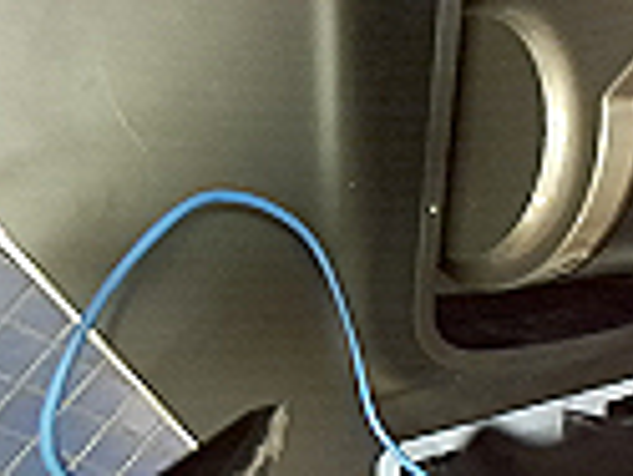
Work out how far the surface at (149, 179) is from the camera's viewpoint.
The surface at (149, 179) sits about 18.4 centimeters away.
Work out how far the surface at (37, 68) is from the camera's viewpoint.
The surface at (37, 68) sits about 16.7 centimeters away.
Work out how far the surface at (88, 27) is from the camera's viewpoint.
The surface at (88, 27) sits about 17.2 centimeters away.
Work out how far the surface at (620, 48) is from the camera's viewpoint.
The surface at (620, 48) sits about 13.2 centimeters away.
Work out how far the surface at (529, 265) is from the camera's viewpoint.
The surface at (529, 265) sits about 16.6 centimeters away.
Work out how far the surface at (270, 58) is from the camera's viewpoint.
The surface at (270, 58) sits about 19.4 centimeters away.
